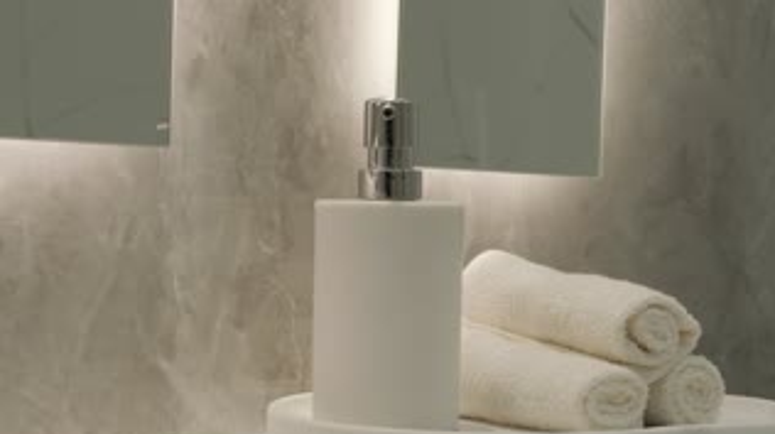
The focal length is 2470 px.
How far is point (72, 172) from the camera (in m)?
1.37
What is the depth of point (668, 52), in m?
1.68
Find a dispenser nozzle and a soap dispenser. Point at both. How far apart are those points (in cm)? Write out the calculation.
Dispenser nozzle: at (391, 153), depth ~ 136.8 cm
Soap dispenser: at (388, 290), depth ~ 134.6 cm
Difference across the image ~ 7.6 cm
Depth difference = 136.8 - 134.6 = 2.2 cm
Distance = sqrt(difference across the image**2 + depth difference**2) = sqrt(7.6**2 + 2.2**2) = 7.9 cm
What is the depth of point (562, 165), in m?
1.61
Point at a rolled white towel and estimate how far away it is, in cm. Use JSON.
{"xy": [580, 312], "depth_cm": 140.0}
